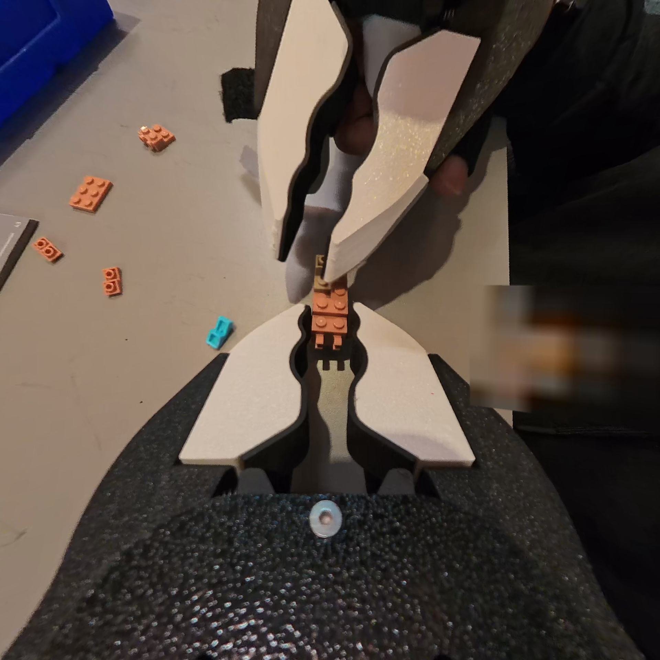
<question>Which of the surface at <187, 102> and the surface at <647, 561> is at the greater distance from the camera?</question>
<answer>The surface at <187, 102>.</answer>
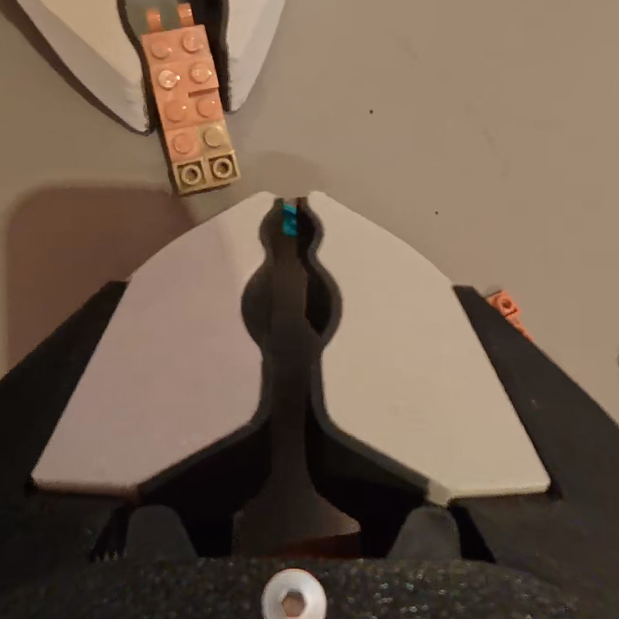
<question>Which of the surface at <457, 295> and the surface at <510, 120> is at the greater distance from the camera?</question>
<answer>The surface at <510, 120>.</answer>
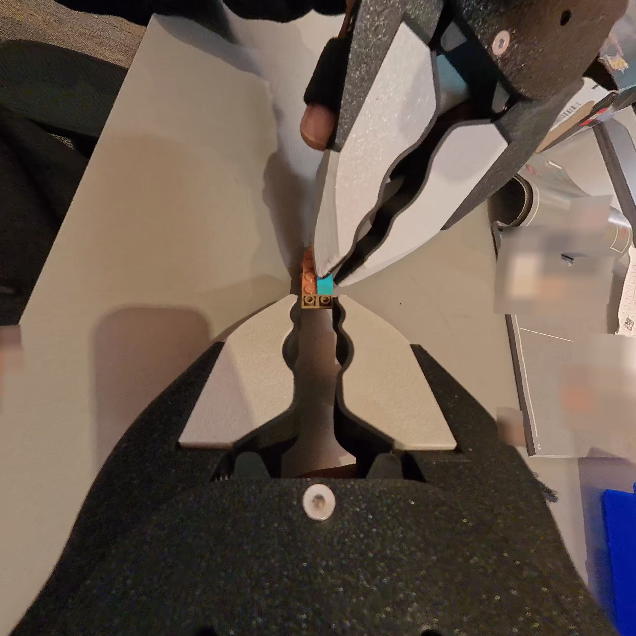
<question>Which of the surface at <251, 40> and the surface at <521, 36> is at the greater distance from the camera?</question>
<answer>The surface at <251, 40>.</answer>
